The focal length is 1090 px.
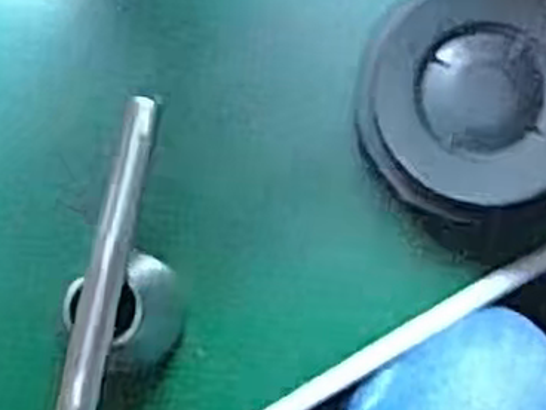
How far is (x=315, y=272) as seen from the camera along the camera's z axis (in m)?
0.586

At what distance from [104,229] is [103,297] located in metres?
0.032

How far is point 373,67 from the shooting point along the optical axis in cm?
53.5

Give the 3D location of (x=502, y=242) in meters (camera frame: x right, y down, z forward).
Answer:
(0.123, 0.020, 0.580)

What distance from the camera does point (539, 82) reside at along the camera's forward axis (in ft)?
1.717

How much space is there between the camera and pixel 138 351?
56.0 centimetres

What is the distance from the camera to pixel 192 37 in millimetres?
599

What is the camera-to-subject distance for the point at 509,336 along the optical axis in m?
0.538

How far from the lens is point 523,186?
1.712ft

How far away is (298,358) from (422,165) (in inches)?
5.27

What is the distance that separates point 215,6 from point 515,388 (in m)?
0.260

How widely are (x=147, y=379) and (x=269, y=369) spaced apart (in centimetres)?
6.6

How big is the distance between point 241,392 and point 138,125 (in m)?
0.160

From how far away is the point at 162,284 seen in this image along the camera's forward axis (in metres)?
0.562

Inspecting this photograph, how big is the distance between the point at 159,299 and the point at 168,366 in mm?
36

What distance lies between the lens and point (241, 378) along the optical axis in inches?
22.89

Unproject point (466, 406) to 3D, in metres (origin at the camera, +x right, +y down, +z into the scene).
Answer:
(0.092, 0.096, 0.516)

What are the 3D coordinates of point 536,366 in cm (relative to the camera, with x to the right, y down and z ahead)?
(12.9, 7.9, 52.8)
